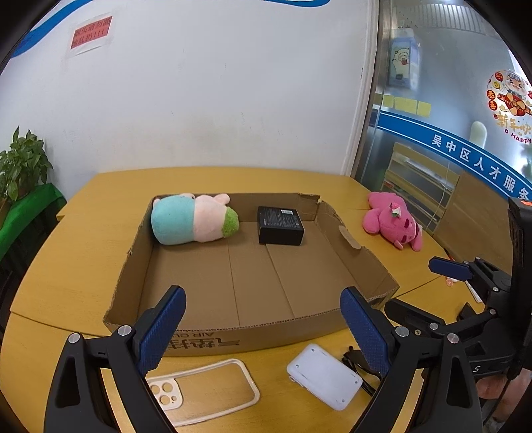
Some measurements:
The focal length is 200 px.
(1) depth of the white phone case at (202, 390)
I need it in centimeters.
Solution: I'd say 20.2 centimeters.
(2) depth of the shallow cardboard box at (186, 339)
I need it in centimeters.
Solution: I'd say 20.3 centimeters.
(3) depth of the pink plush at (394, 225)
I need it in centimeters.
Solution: I'd say 52.9 centimeters.
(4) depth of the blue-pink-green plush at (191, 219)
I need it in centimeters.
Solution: I'd say 38.6 centimeters.
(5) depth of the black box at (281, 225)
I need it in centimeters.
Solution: I'd say 45.9 centimeters.
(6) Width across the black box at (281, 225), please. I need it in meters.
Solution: Close to 0.104 meters.
